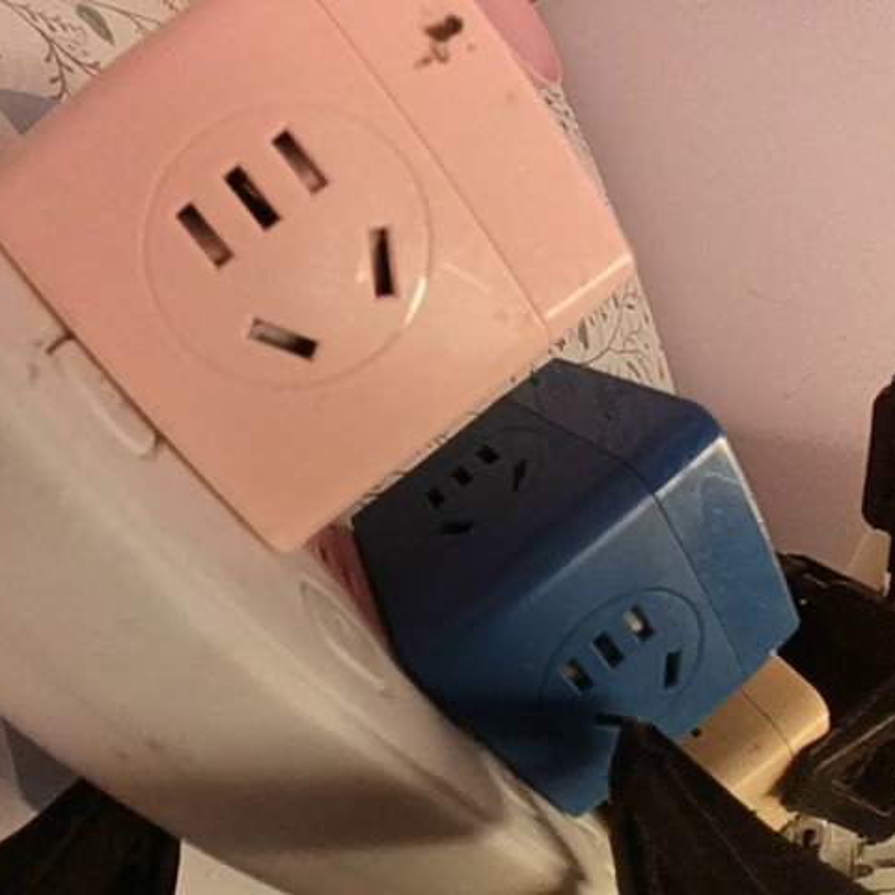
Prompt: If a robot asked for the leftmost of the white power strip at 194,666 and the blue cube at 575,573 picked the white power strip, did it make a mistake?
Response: No

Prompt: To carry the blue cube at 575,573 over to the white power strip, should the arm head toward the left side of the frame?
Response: Yes

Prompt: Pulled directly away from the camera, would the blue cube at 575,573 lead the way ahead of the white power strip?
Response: Yes

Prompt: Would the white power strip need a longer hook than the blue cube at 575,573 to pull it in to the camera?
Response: No

